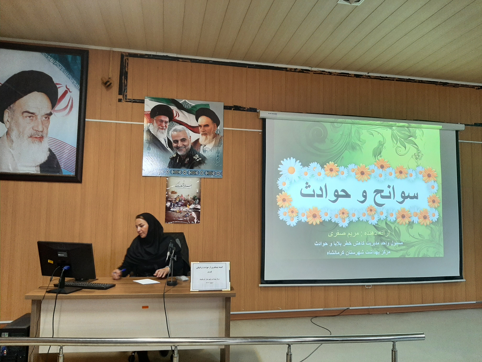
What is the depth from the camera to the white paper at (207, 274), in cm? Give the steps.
Edges: (190, 276), (229, 276)
Actual size parallel to the image plane ≈ 30.4 cm
Apparent size = 229 - 190 = 39 px
Focal length ≈ 360 px
Depth = focal length · actual size / apparent size = 360 · 30.4 / 39 = 280.6 cm
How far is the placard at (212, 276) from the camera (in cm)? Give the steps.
Edges: (190, 276), (229, 276)
Actual size parallel to the image plane ≈ 30.6 cm
Apparent size = 229 - 190 = 39 px
Depth = focal length · actual size / apparent size = 360 · 30.6 / 39 = 282.5 cm
